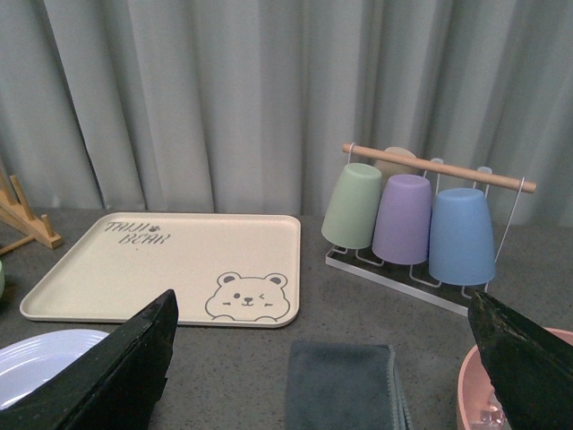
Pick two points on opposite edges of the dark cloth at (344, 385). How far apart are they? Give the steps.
True size ≈ 12.1 cm
Opposite edges: (286, 385), (400, 385)
Size in pixels = 400 - 286 = 114 px
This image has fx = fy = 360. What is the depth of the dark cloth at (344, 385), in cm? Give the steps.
Depth = focal length × true size / size in pixels = 360 × 12.1 / 114 = 38.2 cm
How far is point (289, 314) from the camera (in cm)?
47.4
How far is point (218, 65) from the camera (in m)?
0.583
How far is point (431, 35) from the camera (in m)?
0.553
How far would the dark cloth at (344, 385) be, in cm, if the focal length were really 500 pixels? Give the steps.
Depth = focal length × true size / size in pixels = 500 × 12.1 / 114 = 53.1 cm
